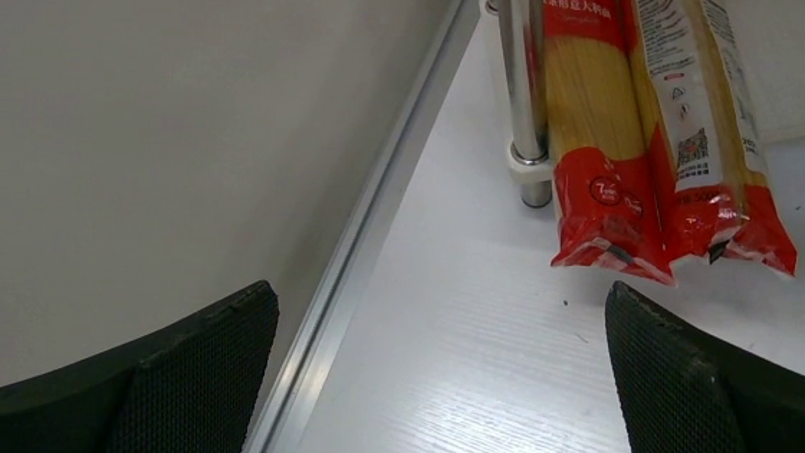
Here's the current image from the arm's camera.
From the wrist camera's view, toward which side should the shelf leg at pixel (516, 19) be moved to get in line with the gripper?
Answer:
Left
Gripper stays still; the metal rail at pixel (352, 240) moves. Left or right in the image to align?
Answer:
Right
i need to know: does the shelf leg at pixel (516, 19) go farther from the camera or closer to the camera when it's moved to the metal rail at pixel (352, 240)?
Answer:
Farther
